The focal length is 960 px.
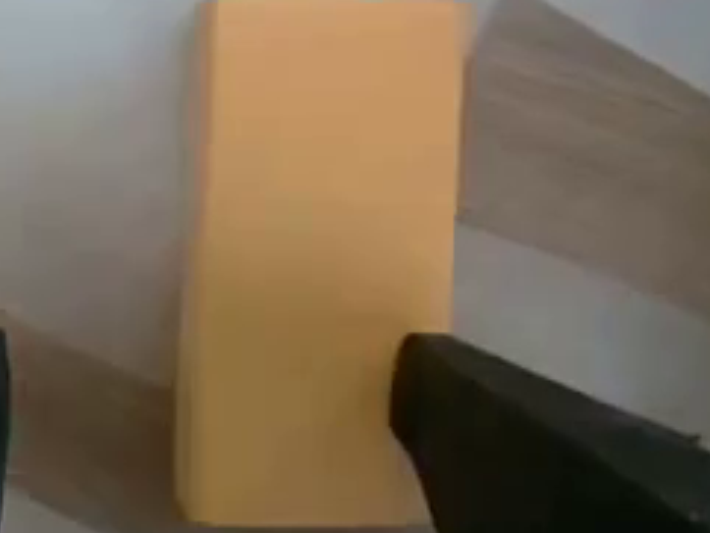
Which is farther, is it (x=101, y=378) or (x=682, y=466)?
(x=101, y=378)

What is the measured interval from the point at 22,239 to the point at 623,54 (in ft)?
0.240

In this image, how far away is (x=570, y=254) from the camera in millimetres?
121

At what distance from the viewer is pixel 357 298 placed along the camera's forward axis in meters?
0.106

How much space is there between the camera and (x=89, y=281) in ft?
0.355

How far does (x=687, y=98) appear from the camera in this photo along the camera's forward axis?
121 millimetres

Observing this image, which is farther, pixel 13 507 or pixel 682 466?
pixel 13 507

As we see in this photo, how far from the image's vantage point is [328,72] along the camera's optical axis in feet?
0.336

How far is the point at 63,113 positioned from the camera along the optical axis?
104mm

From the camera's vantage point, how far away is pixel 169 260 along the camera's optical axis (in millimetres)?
110

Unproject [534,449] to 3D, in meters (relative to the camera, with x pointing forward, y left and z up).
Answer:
(0.088, -0.015, -0.015)

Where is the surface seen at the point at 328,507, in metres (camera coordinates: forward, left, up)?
(0.109, 0.003, -0.027)

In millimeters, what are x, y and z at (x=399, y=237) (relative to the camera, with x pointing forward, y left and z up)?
(107, -4, 3)

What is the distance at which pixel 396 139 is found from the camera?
0.105m

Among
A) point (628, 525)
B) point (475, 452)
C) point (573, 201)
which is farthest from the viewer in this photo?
point (573, 201)

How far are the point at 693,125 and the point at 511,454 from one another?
5.2 centimetres

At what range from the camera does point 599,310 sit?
123 millimetres

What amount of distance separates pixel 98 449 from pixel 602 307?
6.3 cm

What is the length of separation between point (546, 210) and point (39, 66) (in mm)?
62

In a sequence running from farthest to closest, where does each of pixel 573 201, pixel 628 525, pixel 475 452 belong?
pixel 573 201 > pixel 475 452 > pixel 628 525

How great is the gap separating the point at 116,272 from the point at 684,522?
0.064 meters
